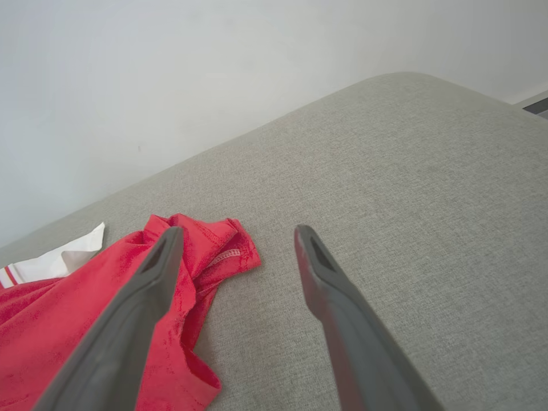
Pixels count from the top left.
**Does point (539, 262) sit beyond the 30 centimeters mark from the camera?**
No.

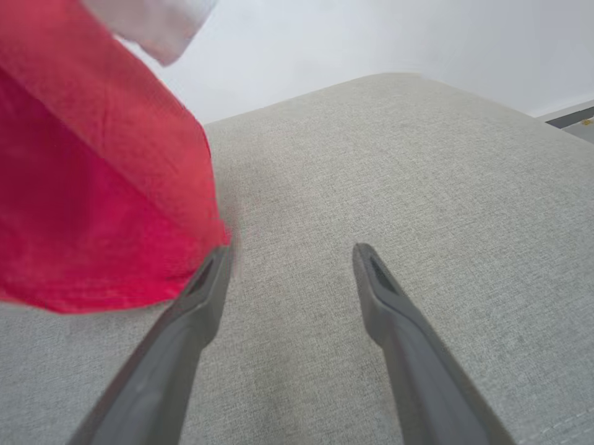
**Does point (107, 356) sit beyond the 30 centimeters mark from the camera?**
No.

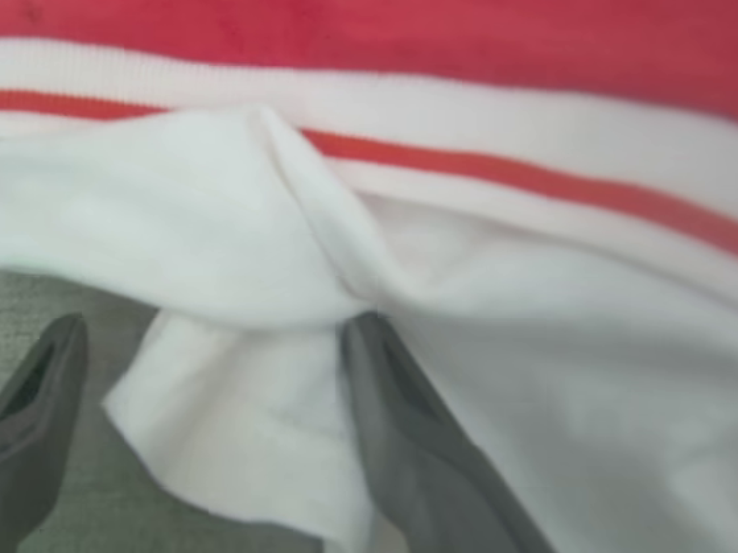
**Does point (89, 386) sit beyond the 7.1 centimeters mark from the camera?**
Yes.

